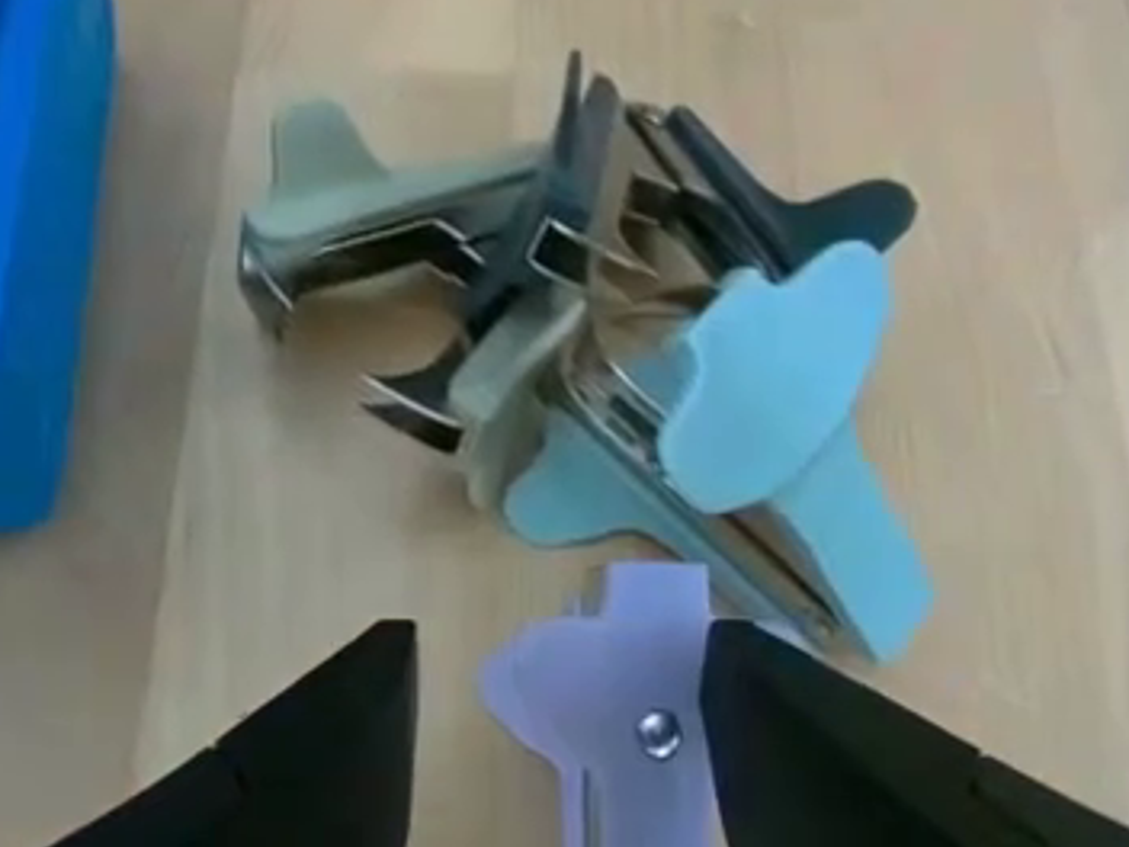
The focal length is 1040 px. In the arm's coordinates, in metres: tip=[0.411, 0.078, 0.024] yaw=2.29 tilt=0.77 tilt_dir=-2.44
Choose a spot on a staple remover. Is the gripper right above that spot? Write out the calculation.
Staple remover: at (620, 829)
Going straight down, the gripper lands at: (557, 667)
Gap right in the picture ~ 0.005 m
Gap up in the picture ~ -0.017 m
Picture right, in the arm's axes = (cos(yaw), sin(yaw)) = (cos(2.29), sin(2.29)) = (-0.659, 0.752)
Picture up, in the arm's axes = (-sin(yaw), cos(yaw)) = (-0.752, -0.659)
Move = gap right * picture right + gap up * picture up = 0.005 * (-0.659, 0.752) + (-0.017) * (-0.752, -0.659) = (0.009, 0.015) m
New position = tip + move = (0.411, 0.078) + (0.009, 0.015) = (0.420, 0.093) m
Distance to move = sqrt(0.009**2 + 0.015**2) = 0.017 m
Lined up (within 0.02 m)? 0.017 < 0.02, so yes
